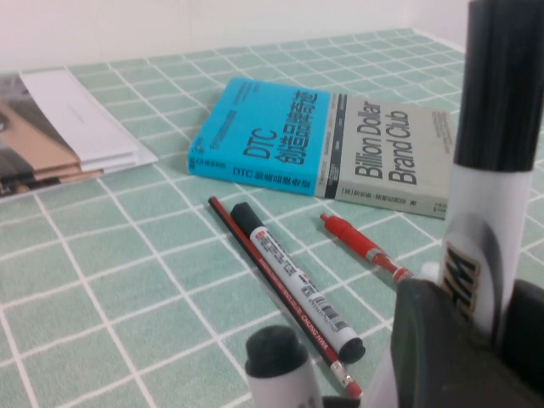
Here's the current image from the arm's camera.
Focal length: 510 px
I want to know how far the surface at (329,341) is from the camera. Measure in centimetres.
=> around 29.2cm
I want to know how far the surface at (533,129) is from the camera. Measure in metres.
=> around 0.089m
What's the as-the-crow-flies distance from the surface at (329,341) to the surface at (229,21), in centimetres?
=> around 54.9cm
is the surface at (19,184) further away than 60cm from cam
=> no
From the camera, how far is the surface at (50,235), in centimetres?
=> around 35.2cm
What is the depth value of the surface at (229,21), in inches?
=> around 28.3in
